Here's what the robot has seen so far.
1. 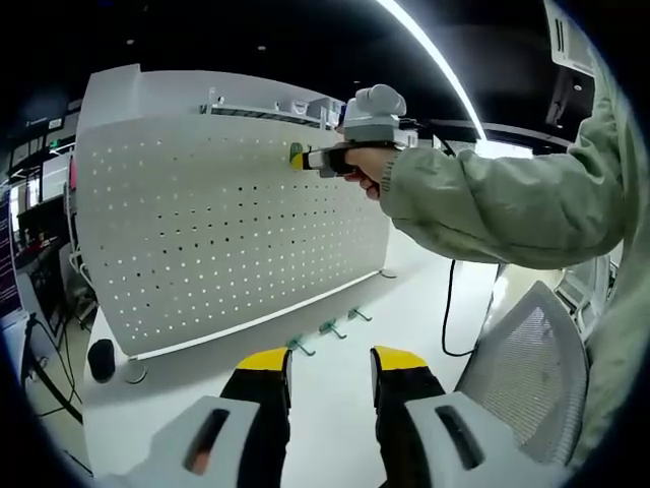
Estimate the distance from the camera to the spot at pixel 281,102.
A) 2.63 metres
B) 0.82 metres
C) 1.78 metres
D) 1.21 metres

A)

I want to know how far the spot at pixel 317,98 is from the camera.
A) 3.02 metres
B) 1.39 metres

A)

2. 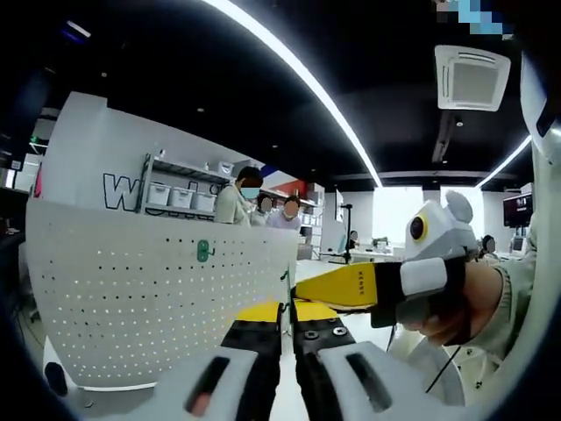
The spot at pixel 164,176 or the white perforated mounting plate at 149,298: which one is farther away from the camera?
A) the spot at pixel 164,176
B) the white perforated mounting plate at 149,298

A)

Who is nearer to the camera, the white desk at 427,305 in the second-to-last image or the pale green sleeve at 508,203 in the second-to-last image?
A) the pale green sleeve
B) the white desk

A)

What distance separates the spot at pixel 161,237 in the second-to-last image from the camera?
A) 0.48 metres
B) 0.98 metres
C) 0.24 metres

C)

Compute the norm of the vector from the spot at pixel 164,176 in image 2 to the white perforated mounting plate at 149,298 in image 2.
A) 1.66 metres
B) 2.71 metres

B)

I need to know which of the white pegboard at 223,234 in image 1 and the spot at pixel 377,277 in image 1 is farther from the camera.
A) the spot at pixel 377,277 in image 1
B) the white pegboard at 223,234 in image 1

A)

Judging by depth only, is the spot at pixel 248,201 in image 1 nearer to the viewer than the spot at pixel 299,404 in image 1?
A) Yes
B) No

B)

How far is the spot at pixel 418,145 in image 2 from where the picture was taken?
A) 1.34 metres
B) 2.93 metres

B)

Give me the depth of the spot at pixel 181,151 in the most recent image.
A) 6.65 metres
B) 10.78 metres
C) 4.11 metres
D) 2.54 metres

D)

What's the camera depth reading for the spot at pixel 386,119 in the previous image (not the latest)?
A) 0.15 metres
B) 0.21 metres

B)

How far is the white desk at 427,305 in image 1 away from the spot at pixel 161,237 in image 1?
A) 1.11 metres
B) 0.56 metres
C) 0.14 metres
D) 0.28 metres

B)

